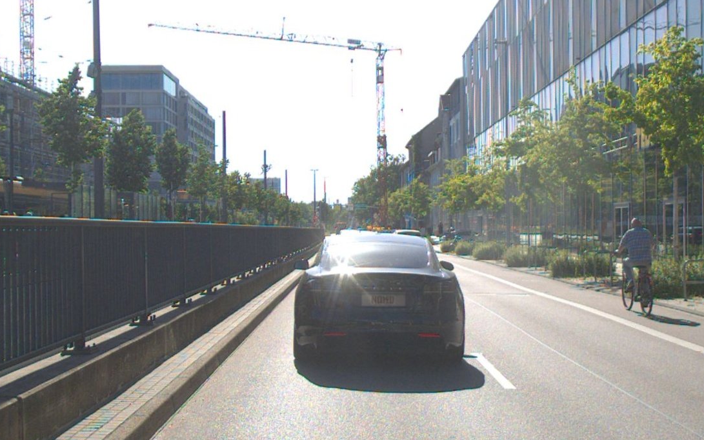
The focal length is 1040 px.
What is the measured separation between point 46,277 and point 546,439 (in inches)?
145

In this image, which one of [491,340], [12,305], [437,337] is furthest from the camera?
[491,340]

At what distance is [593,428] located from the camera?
789cm

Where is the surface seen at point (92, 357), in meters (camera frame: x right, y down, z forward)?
(-1.91, 0.97, 7.74)

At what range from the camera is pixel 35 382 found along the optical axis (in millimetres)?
6508

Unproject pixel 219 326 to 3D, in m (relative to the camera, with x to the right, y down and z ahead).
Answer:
(-1.76, 1.35, 13.91)

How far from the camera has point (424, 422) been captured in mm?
8037

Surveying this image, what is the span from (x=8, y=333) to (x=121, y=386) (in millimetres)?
2192

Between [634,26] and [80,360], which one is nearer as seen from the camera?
[80,360]

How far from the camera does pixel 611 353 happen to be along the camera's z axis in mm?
12942

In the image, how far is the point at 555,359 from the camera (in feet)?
40.0

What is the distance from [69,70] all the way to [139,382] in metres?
27.6

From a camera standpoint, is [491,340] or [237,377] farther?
[491,340]

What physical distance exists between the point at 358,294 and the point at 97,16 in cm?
3143

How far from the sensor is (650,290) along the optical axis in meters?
19.7

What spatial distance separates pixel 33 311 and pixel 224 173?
2642 inches

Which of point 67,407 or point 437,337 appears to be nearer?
point 67,407

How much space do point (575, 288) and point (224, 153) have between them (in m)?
55.1

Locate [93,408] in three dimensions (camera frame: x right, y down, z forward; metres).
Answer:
(-1.87, 1.30, 7.62)

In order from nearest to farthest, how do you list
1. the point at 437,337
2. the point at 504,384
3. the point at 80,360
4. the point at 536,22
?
the point at 80,360
the point at 504,384
the point at 437,337
the point at 536,22

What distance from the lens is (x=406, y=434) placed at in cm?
751

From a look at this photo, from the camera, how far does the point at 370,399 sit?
29.9 ft

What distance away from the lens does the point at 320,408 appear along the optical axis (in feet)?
28.5
